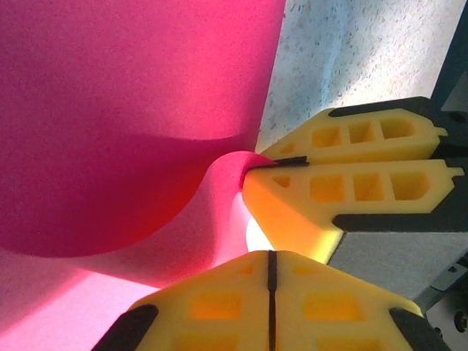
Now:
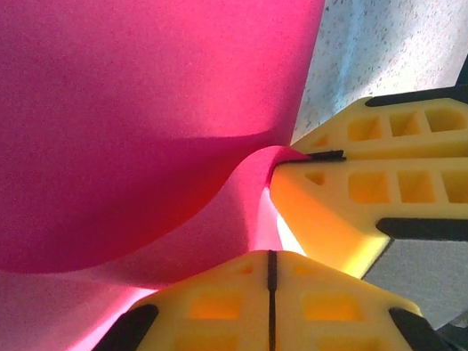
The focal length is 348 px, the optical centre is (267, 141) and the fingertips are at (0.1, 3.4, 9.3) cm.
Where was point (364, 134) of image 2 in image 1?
[326, 141]
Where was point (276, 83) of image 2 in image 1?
[243, 88]
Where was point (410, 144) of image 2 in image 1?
[365, 150]
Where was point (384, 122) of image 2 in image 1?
[344, 130]
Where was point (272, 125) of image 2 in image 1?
[240, 130]
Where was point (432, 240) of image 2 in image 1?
[379, 232]
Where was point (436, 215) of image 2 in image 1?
[384, 210]
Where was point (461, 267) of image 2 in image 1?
[406, 256]
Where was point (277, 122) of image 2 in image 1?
[244, 128]
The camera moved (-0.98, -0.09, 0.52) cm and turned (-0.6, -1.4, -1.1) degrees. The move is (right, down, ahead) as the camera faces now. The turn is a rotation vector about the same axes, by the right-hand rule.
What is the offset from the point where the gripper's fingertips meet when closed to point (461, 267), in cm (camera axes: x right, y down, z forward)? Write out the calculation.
Same point in image 1: (406, 256)
Lens distortion: small
Corrected for the turn = (406, 256) rotated by (0.6, 1.4, 1.1) degrees = (413, 256)
Parallax in x = 413 - 461 = -48 px
Pixels from centre = 413 - 267 = 146 px
Depth = (focal length · move right - pixels from centre · move ahead) / parallax = (348 · (-0.98) - 146 · 0.52) / (-48) = (-341.04 - 75.92) / (-48) = -416.96 / (-48) = 8.7 cm
Right of the camera = (x - centre x) · depth / focal length = (461 - 267) · 8.7 / 348 = 4.8 cm
Down from the camera = (y - centre y) · depth / focal length = (267 - 141) · 8.7 / 348 = 3.1 cm
From the fingertips = (right, down, depth) - fingertips = (4.8, 3.1, 8.7) - (0.1, 3.4, 9.3) = (4.7, -0.3, -0.6) cm
Between the fingers? maybe
